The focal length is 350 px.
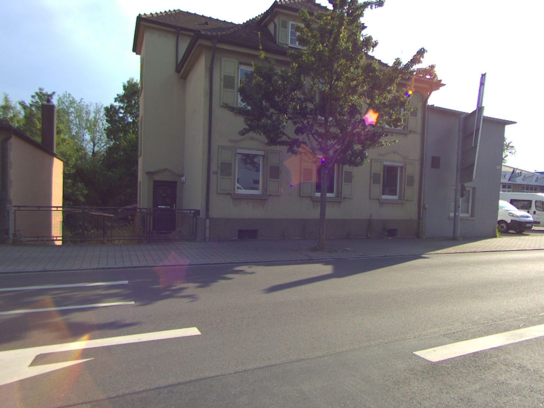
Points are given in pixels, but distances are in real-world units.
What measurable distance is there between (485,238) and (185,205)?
12.9m

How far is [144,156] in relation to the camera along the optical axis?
14.3 metres

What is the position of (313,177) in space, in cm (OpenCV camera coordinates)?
(159, -100, 1387)

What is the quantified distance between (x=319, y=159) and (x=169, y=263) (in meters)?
5.57

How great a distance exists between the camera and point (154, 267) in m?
7.68

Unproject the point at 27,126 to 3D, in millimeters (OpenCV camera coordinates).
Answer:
(-27256, -8269, 38179)

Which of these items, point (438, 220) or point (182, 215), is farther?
point (438, 220)

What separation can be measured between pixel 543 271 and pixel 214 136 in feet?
32.1

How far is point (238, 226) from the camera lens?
501 inches

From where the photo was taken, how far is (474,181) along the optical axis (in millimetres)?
17610

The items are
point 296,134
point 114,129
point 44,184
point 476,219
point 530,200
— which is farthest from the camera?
point 114,129

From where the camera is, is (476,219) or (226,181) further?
(476,219)

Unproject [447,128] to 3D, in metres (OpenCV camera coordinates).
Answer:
(8.00, -3.34, 16.58)

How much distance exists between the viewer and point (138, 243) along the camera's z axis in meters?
10.4

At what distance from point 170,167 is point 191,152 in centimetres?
211

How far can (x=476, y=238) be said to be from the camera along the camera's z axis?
52.0 ft

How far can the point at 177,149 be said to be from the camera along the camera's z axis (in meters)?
14.9

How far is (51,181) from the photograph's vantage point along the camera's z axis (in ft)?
54.8

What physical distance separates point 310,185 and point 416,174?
17.9 feet

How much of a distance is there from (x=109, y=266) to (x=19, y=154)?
651 cm

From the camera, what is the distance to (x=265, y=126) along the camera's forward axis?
9903mm

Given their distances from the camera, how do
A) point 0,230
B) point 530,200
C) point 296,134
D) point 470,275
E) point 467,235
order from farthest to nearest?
1. point 530,200
2. point 467,235
3. point 296,134
4. point 0,230
5. point 470,275

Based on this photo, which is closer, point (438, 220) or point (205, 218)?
point (205, 218)
